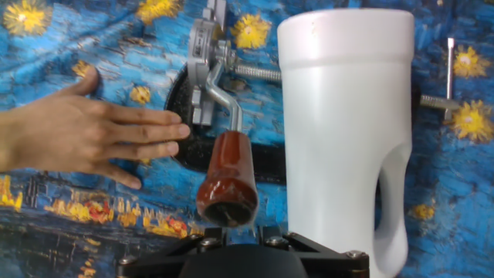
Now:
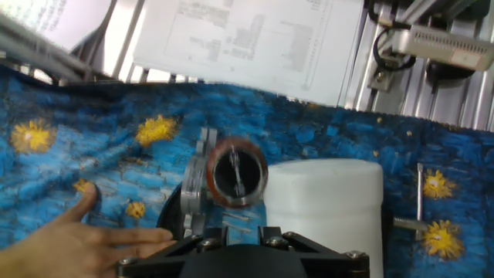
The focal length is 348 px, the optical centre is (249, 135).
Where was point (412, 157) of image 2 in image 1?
[442, 30]
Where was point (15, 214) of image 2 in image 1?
[12, 100]
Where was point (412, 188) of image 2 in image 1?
[441, 67]
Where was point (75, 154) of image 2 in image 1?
[73, 36]
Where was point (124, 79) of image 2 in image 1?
out of view
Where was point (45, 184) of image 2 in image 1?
[42, 66]
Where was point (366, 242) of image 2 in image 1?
[394, 97]
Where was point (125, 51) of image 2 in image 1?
out of view
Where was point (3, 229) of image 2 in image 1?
hidden
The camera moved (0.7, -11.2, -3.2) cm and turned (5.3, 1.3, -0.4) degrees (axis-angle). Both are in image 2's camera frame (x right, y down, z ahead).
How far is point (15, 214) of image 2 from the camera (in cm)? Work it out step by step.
In image 1: (12, 100)
Lens distortion: small
With the camera's turn undone = (12, 100) rotated by (-5.3, -1.3, 0.4) degrees = (2, 130)
Shift in y = 130 - 214 = -84 px
Pixels from centre = 130 - 135 = -5 px
Depth = (focal length * move down - pixels from centre * move ahead) / shift = (348 * (-11.2) - (-5) * (-3.2)) / (-84) = (-3897.6 - 16) / (-84) = -3913.6 / (-84) = 46.6 cm
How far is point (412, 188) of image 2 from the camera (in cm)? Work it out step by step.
In image 1: (441, 67)
Lens distortion: small
With the camera's turn undone = (441, 67) rotated by (-5.3, -1.3, 0.4) degrees = (429, 102)
Shift in y = 102 - 188 = -86 px
Pixels from centre = 102 - 135 = -33 px
Depth = (focal length * move down - pixels from centre * move ahead) / shift = (348 * (-11.2) - (-33) * (-3.2)) / (-86) = (-3897.6 - 105.6) / (-86) = -4003.2 / (-86) = 46.5 cm
